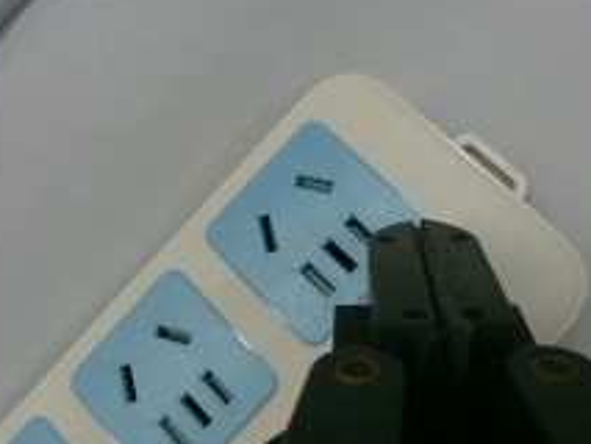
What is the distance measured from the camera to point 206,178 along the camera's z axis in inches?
6.51

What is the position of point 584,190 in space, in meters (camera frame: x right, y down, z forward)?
(0.069, -0.008, 0.136)

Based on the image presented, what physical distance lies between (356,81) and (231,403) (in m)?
0.070

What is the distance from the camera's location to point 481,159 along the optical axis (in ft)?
0.466

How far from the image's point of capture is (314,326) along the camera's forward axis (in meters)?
0.119

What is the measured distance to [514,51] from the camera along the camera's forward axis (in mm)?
147

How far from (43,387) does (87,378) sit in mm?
11

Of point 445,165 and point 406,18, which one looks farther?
point 406,18

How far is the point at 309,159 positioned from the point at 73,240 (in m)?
0.082

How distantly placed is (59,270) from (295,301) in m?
0.083

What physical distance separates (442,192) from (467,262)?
3.3 cm

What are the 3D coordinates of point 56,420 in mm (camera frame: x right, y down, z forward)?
(-49, 42, 132)

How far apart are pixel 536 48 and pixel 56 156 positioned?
13.5cm

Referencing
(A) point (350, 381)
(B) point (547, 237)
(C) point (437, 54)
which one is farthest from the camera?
(C) point (437, 54)

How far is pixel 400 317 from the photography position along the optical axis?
0.246 ft

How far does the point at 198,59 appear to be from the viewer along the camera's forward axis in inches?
6.81

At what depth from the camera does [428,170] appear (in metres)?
0.118

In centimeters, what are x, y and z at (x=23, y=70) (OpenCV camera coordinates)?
(-8.0, -4.5, 19.0)

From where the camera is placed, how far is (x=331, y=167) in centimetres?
12.4

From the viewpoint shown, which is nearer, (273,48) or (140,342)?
(140,342)

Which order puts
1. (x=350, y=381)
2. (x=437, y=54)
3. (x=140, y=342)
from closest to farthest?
(x=350, y=381) < (x=140, y=342) < (x=437, y=54)

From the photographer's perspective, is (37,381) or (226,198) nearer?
(226,198)

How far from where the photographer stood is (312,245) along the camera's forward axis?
122 millimetres
